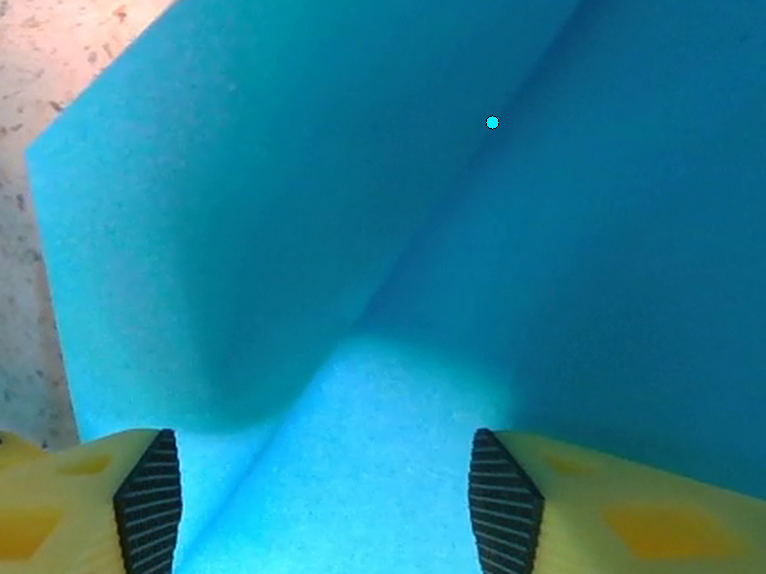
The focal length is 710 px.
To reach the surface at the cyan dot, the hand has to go right.
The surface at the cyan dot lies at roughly 8.8cm from the camera.
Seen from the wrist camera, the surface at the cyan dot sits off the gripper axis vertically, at 4.2cm up.
